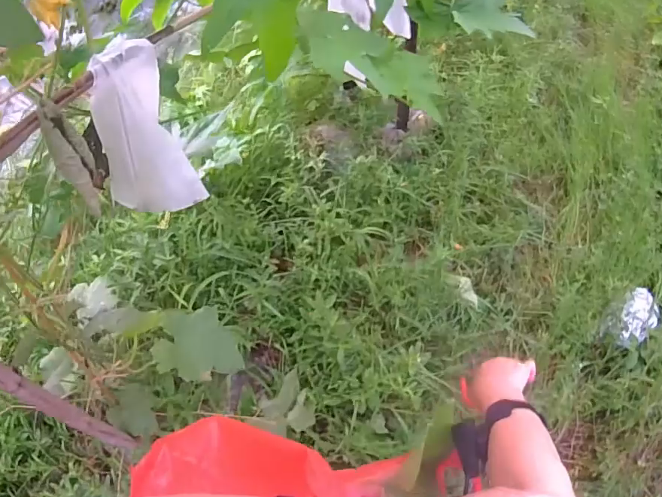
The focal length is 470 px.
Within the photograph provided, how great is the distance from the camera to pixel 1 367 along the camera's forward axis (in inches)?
19.62

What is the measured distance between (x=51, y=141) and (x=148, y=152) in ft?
0.585

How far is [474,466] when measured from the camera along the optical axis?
18.40 inches

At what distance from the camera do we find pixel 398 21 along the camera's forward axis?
1031mm

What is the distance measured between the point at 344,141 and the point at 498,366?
1.191 m

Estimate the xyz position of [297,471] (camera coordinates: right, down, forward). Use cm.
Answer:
(-2.2, 16.3, 31.1)

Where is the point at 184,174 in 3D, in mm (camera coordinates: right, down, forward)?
(-222, -111, 670)

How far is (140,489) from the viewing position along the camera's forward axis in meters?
0.440

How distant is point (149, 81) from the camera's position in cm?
57.9

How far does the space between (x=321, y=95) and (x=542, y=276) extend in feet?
3.519

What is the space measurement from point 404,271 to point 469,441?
0.948 m

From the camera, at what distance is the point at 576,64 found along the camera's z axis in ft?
7.701

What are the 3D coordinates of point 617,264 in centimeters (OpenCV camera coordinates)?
(109.5, 8.2, 152.8)

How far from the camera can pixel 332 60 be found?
0.637 meters

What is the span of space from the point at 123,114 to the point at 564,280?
4.845 ft

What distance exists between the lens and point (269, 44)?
564mm

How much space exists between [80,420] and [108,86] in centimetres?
55.6

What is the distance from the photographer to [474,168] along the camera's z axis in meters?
1.745
